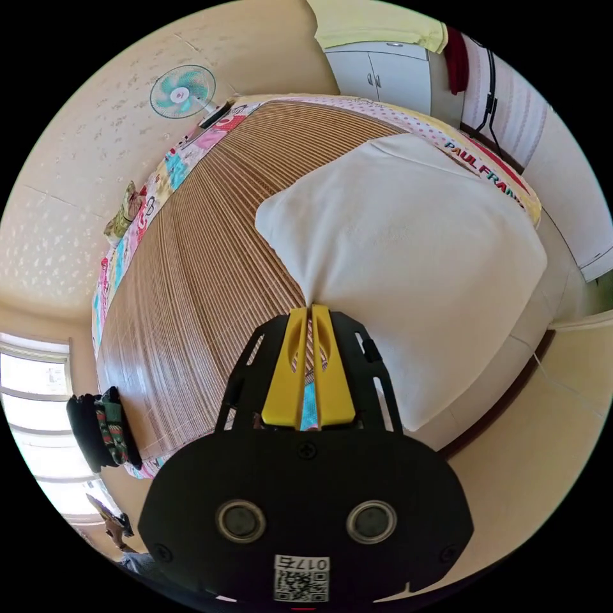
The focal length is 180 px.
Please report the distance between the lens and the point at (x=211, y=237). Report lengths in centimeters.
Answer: Approx. 34.7 cm
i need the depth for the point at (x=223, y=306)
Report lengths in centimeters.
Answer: Approx. 30.2 cm
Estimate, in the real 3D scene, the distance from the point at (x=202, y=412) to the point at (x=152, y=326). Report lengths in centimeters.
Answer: Approx. 31.1 cm
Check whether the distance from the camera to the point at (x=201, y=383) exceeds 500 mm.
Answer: No
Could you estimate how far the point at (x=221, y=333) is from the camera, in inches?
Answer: Approx. 11.6 in
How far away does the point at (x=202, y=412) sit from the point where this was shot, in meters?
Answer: Approx. 0.294 m
